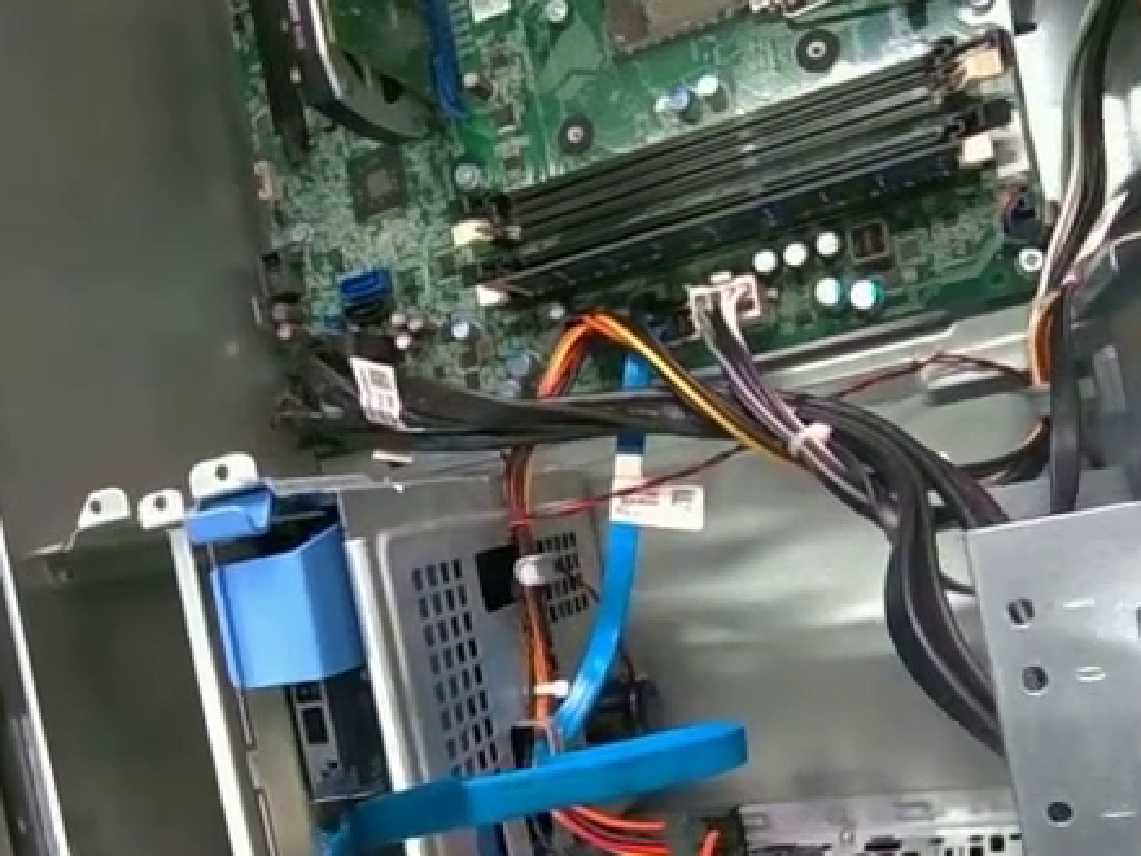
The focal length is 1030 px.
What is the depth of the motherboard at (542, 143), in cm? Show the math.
Real size ≈ 25.6 cm
Endpoints: (252, 143), (1023, 143)
Apparent size = 1023 - 252 = 771 px
Depth = focal length * real size / apparent size = 1030 * 25.6 / 771 = 34.2 cm
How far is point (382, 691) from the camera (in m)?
0.215
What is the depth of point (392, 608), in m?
0.224
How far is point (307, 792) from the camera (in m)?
0.217
